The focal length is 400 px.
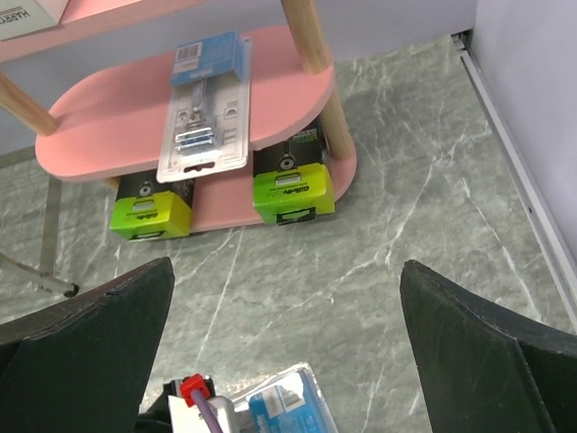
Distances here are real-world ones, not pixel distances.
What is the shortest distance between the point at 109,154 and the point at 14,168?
0.51 m

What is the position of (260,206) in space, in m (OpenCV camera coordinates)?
(-0.036, -0.013, 0.516)

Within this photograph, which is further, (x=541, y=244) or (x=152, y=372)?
(x=152, y=372)

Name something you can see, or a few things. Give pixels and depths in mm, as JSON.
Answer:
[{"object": "shelf", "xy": [98, 150], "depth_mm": 479}]

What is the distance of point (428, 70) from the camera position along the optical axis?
643mm

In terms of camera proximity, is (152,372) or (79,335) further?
(152,372)

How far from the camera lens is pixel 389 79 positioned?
2.155 feet

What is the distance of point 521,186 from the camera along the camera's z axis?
0.52m

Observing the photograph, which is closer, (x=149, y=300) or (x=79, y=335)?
(x=79, y=335)

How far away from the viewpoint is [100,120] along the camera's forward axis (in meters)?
0.51

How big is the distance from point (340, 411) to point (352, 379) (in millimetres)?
37

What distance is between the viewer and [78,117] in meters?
0.52

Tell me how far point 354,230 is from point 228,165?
0.721 ft

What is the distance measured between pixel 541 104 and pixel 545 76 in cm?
3.8

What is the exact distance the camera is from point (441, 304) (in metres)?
0.10

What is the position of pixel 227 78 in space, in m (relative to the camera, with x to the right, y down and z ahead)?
(-0.070, -0.159, 0.461)

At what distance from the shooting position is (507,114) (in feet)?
1.91

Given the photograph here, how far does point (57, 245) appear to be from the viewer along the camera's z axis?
69.8 centimetres
